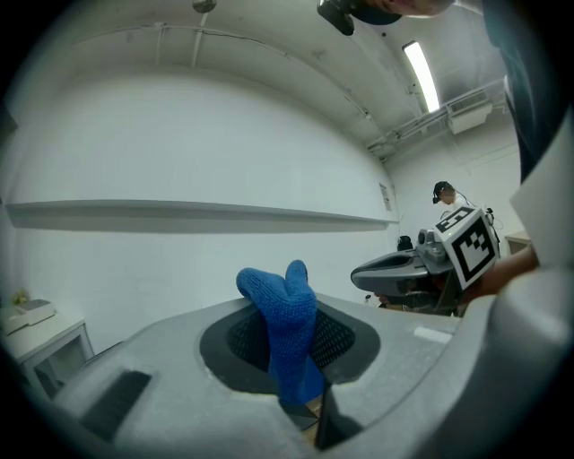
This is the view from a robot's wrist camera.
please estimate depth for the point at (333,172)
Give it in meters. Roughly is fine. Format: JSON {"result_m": 1.37}
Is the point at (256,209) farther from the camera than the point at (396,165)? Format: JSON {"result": false}
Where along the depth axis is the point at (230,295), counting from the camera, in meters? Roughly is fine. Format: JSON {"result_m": 0.78}
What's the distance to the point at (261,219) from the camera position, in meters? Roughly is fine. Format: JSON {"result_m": 1.00}
